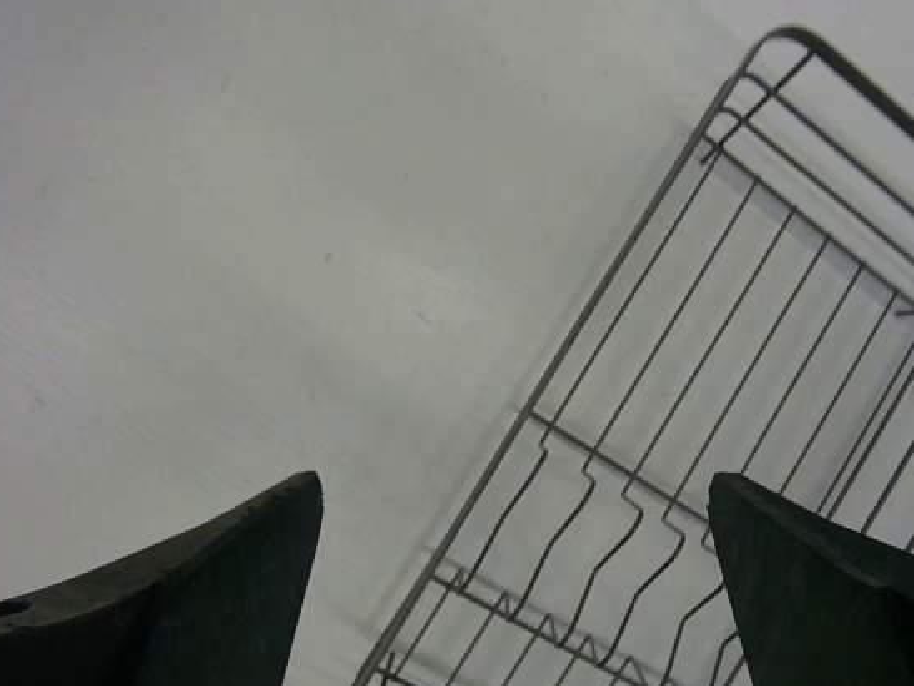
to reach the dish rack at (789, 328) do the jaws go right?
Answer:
Yep
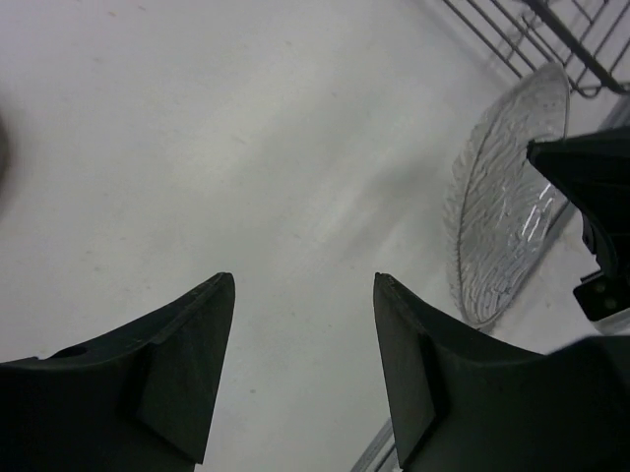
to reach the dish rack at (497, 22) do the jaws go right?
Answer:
Yep
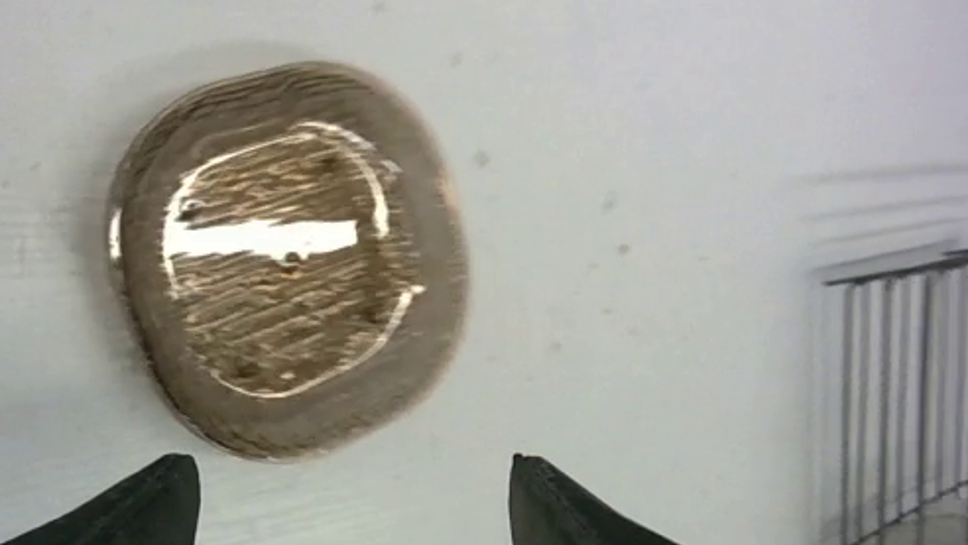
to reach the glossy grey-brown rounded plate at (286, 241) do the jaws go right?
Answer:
Nope
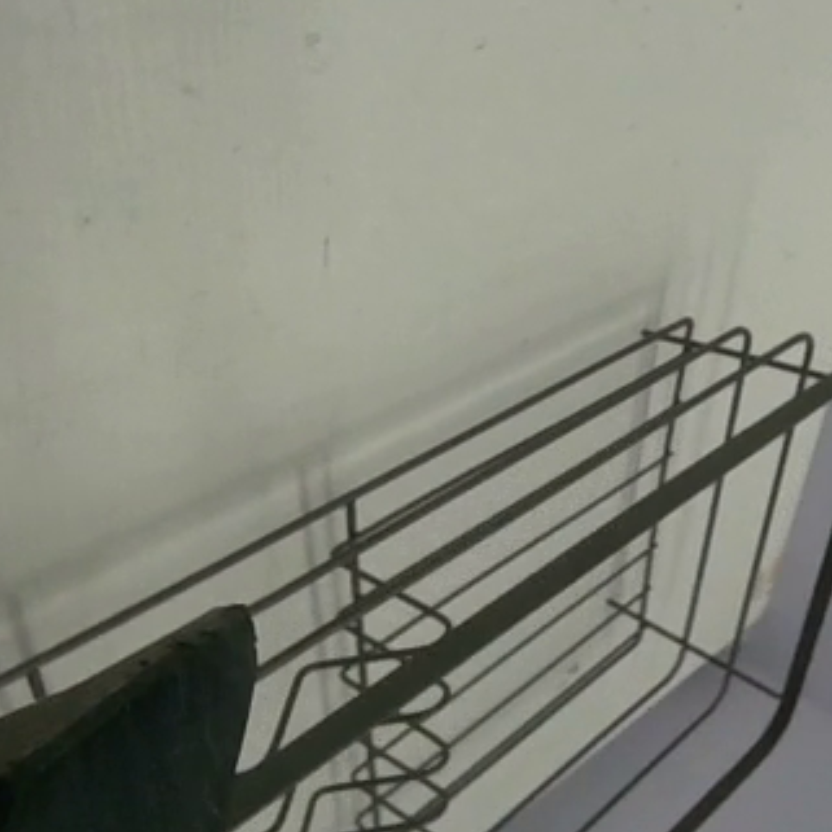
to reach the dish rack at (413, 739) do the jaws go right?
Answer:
Nope
